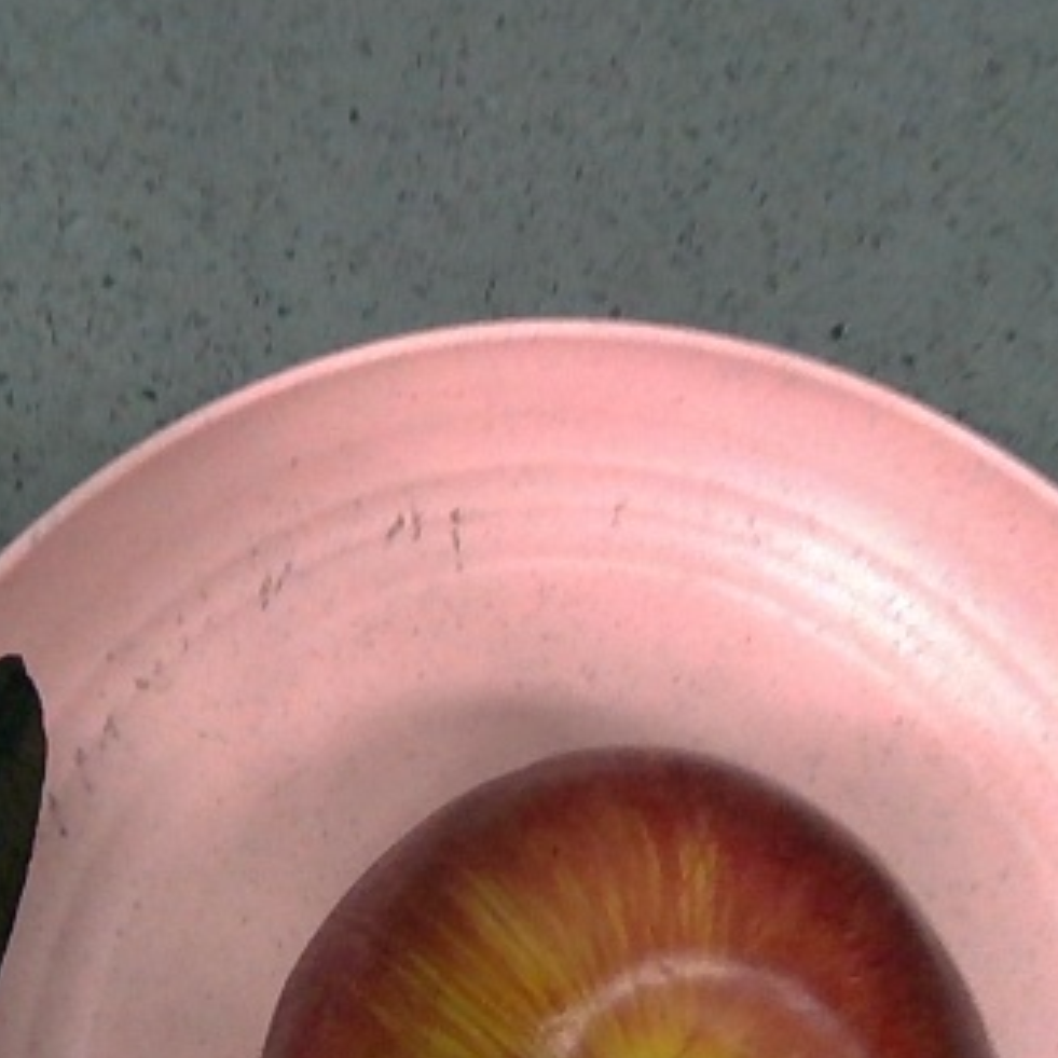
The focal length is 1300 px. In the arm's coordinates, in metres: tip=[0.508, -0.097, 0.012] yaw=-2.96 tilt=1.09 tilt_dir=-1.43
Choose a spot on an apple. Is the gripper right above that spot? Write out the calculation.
Apple: at (629, 1027)
Spot straight below the gripper: (522, 826)
Error right in the image ≈ 0.009 m
Error up in the image ≈ -0.019 m
Image right, in the arm's axes = (cos(yaw), sin(yaw)) = (cos(-2.96), sin(-2.96)) = (-0.984, -0.181)
Image up, in the arm's axes = (-sin(yaw), cos(yaw)) = (0.181, -0.984)
Move = error right × image right + error up × image up = 0.009 × (-0.984, -0.181) + (-0.019) × (0.181, -0.984) = (-0.012, 0.017) m
Target = tip + move = (0.508, -0.097) + (-0.012, 0.017) = (0.496, -0.080) m
Length of the move = √((-0.012)² + 0.017²) = 0.021 m
Lined up (within 0.02 m)? 0.021 ≥ 0.02, so no
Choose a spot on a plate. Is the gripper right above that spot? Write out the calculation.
Plate: at (519, 506)
Spot straight below the gripper: (522, 826)
Error right in the image ≈ 0.008 m
Error up in the image ≈ 0.068 m
Image right, in the arm's axes = (cos(yaw), sin(yaw)) = (cos(-2.96), sin(-2.96)) = (-0.984, -0.181)
Image up, in the arm's axes = (-sin(yaw), cos(yaw)) = (0.181, -0.984)
Move = error right × image right + error up × image up = 0.008 × (-0.984, -0.181) + 0.068 × (0.181, -0.984) = (0.004, -0.068) m
Target = tip + move = (0.508, -0.097) + (0.004, -0.068) = (0.512, -0.165) m
Length of the move = √(0.004² + (-0.068)²) = 0.068 m
Lined up (within 0.02 m)? 0.068 ≥ 0.02, so no
